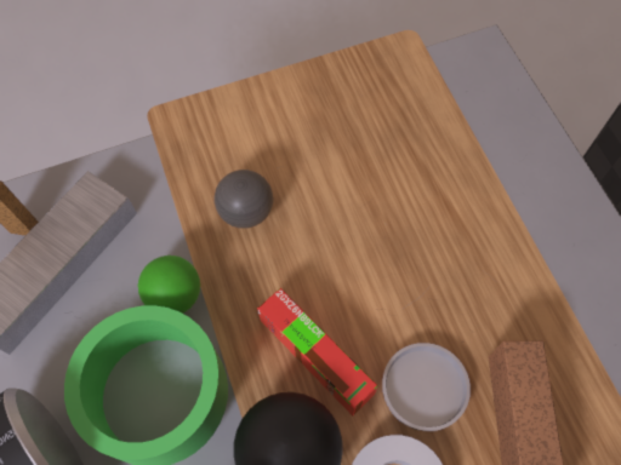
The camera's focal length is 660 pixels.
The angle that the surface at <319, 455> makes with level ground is 39 deg.
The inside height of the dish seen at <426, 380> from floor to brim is 0.3 in.
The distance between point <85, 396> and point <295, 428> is 5.4 in.
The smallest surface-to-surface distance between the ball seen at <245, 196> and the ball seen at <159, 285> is 1.6 in.
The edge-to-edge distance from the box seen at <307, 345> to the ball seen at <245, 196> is 2.2 in.
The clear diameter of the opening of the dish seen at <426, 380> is 2.1 in.
